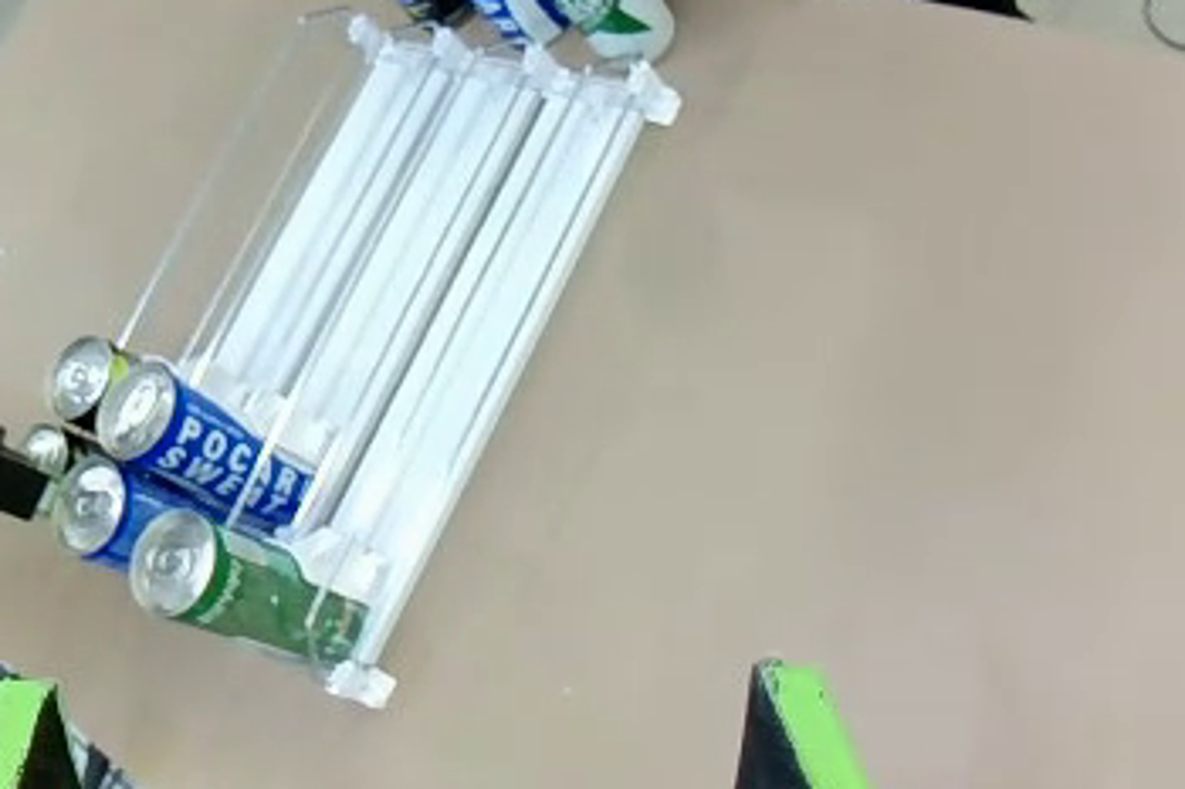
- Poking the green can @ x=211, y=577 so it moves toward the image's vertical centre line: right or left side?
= left
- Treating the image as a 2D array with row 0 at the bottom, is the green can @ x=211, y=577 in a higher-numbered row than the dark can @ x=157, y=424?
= no
